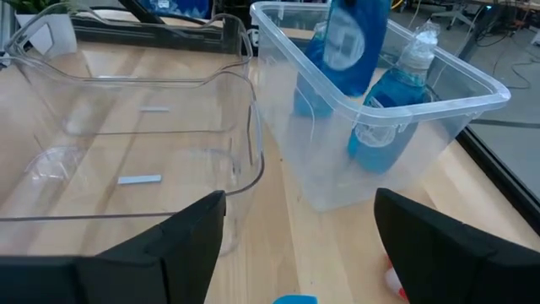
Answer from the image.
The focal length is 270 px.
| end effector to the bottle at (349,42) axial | 23 centimeters. |
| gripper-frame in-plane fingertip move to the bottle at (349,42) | 8 centimeters right and 7 centimeters up. |
